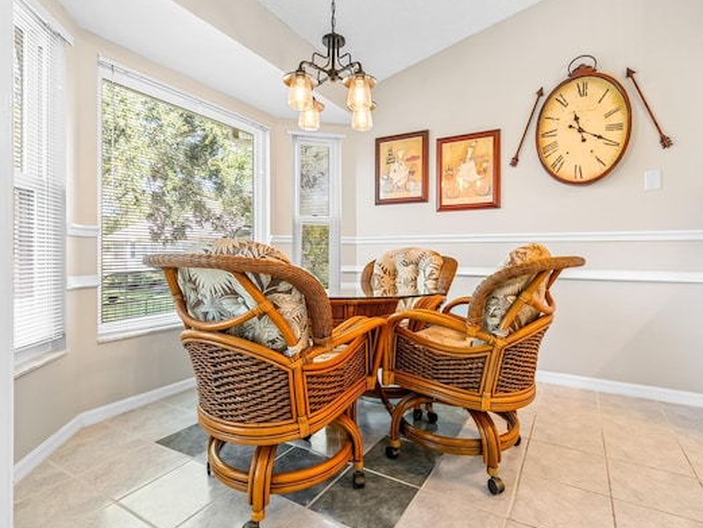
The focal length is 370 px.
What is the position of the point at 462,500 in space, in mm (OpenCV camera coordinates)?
(439, 931, 1449)

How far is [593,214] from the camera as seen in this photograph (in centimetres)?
256

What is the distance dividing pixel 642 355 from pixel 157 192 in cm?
353

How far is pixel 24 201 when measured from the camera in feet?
6.08

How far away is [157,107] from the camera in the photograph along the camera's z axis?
8.60ft

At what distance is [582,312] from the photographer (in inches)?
104

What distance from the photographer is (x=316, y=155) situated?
3.66 m

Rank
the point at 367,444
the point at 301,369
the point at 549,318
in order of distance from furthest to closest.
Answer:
the point at 367,444 > the point at 549,318 > the point at 301,369

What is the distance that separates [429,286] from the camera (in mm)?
2435

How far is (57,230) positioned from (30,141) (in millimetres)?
452

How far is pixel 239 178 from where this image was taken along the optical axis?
10.5 ft

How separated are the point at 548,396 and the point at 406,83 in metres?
2.83

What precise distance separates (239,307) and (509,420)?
1429 millimetres

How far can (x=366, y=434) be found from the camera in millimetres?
2022

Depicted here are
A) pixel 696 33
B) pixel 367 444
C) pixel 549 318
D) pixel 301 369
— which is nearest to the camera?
pixel 301 369

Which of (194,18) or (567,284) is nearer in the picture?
(194,18)

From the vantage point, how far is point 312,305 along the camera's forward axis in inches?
49.8

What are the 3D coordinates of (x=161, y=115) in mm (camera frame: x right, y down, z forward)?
(-1340, -1051, 2636)

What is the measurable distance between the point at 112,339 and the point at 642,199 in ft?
11.7

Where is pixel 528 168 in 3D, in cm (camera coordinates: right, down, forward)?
(137, -74, 278)

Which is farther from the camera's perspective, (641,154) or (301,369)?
(641,154)

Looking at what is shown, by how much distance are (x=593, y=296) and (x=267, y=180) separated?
2822 mm

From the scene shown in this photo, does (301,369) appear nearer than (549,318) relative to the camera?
Yes
